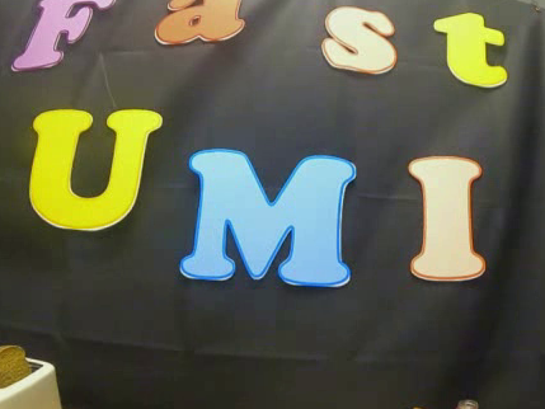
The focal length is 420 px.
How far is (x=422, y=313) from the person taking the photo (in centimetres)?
76.7

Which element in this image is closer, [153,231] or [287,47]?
[153,231]

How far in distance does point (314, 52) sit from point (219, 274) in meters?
0.634

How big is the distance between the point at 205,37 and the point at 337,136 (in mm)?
448

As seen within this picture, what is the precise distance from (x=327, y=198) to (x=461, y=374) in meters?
0.519

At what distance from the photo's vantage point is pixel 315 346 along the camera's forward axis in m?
0.765

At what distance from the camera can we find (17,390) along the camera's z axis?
0.470 metres

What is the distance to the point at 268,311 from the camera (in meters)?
0.786

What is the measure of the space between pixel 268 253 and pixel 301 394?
337mm

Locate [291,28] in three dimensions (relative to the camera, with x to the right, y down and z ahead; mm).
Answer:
(41, -516, 959)

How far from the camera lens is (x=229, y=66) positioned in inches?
36.35

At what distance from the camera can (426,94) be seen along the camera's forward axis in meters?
0.901

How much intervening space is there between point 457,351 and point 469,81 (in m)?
0.745

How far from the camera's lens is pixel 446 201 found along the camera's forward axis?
2.697 feet

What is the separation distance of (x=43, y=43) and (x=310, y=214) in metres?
0.872

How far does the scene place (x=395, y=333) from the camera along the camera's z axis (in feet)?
2.494

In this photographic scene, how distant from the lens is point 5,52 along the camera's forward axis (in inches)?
33.95

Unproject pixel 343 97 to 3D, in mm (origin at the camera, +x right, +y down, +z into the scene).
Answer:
(159, -283, 899)

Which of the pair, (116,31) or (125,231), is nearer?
(125,231)

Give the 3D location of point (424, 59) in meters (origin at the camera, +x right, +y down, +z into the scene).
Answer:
(0.381, -0.435, 0.937)
